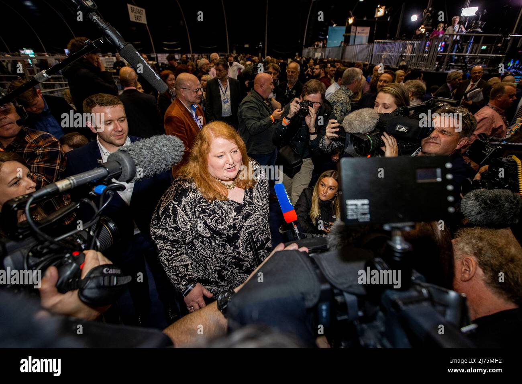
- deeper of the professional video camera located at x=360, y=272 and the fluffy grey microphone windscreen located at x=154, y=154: the fluffy grey microphone windscreen
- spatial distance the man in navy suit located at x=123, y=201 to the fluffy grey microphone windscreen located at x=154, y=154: 23.3 inches
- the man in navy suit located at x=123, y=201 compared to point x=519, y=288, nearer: point x=519, y=288
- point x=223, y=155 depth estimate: 45.0 inches
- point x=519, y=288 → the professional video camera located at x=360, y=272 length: 23.4 inches
